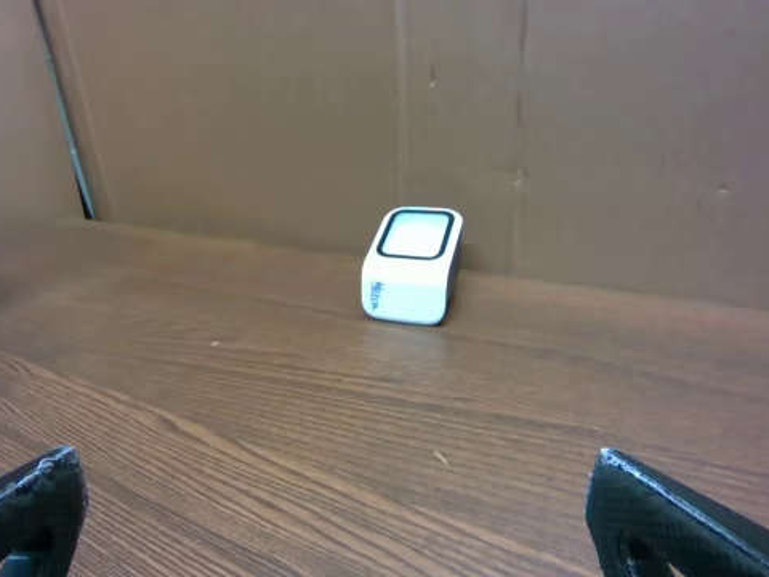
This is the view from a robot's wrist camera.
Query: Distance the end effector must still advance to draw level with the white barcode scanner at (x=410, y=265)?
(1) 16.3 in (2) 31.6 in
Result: (1)
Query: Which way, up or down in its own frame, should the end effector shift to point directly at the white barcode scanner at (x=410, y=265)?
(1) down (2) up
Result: (1)
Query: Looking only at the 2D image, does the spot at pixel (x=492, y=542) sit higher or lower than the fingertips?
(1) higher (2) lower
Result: (2)
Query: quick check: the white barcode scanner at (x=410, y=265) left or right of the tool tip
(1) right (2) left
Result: (1)
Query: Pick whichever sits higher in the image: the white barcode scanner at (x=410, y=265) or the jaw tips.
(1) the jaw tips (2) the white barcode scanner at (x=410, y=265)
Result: (2)
